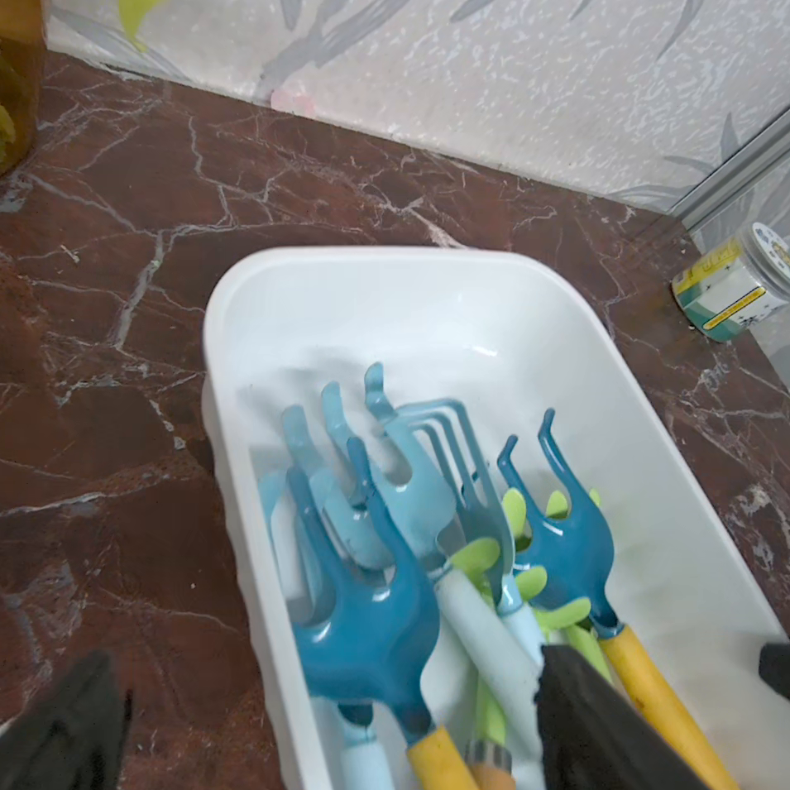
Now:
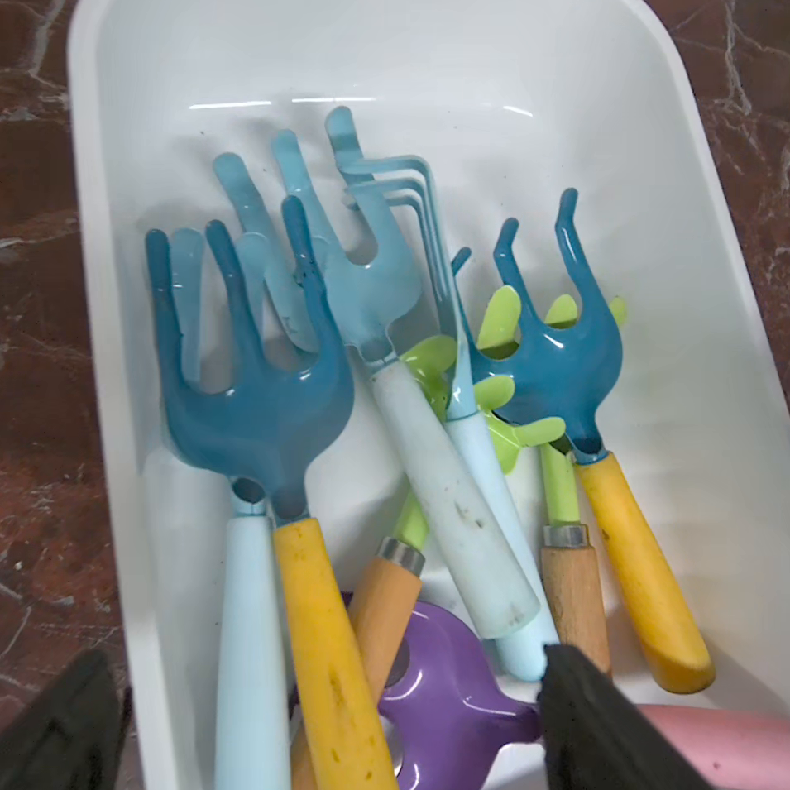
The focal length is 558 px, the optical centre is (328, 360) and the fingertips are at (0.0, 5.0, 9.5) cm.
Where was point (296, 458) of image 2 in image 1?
[406, 672]
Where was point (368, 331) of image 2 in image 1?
[422, 544]
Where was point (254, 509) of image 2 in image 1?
[368, 733]
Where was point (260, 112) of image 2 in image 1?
[301, 364]
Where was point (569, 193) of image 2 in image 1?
[549, 412]
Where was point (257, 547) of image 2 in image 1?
[381, 773]
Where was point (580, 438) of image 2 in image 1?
[597, 615]
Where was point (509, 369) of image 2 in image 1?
[531, 560]
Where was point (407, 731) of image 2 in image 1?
out of view
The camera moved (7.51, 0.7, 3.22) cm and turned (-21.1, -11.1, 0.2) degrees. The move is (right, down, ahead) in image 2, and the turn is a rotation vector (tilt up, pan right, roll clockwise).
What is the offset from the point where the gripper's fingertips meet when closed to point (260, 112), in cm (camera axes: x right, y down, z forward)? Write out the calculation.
In image 1: (301, 364)
Lens distortion: small
With the camera's turn undone = (301, 364) rotated by (21.1, 11.1, -0.2) degrees = (413, 147)
Parallax in x = 413 - 260 = 153 px
Pixels from centre = 413 - 328 = 85 px
Depth = (focal length × move right - pixels from centre × move ahead) / parallax = (558 × 7.51 - 85 × 3.22) / 153 = (4190.58 - 273.7) / 153 = 3916.88 / 153 = 25.6 cm
Right of the camera ≈ -3.1 cm
Down from the camera ≈ -10.6 cm
Offset = (right, down, depth) - fingertips = (-3.1, -10.6, 25.6) - (0.0, 5.0, 9.5) = (-3.1, -15.6, 16.1) cm
Between the fingers? no
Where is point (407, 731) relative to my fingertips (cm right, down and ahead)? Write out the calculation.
In image 1: out of view, so can't triangulate
Depth by eye ≈ 21.9 cm
Right of the camera ≈ 3.1 cm
Down from the camera ≈ 13.7 cm
Offset = (right, down, depth) - fingertips = (3.1, 13.7, 21.9) - (0.0, 5.0, 9.5) = (3.1, 8.7, 12.4) cm
Between the fingers? no
